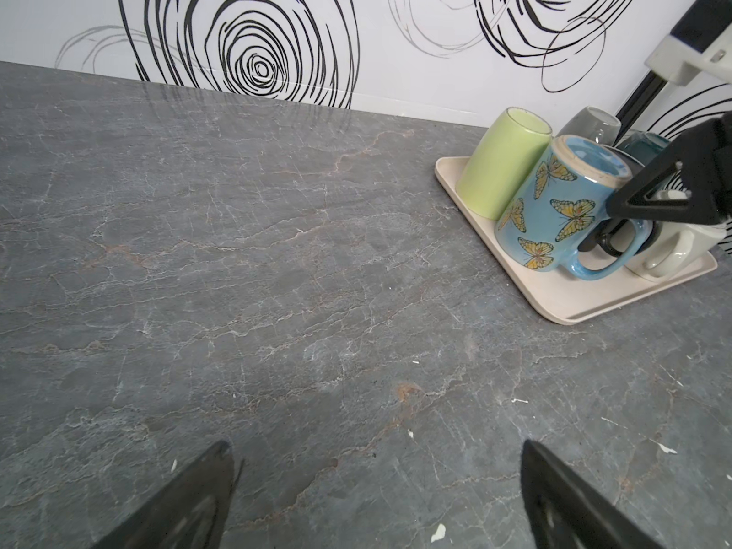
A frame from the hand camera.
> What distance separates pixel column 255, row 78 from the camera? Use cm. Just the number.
48.8
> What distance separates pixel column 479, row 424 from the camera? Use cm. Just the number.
23.1
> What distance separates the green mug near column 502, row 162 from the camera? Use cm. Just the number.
35.0
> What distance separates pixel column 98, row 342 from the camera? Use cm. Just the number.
21.4
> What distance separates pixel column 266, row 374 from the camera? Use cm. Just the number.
22.3
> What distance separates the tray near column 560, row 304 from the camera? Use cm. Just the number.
32.7
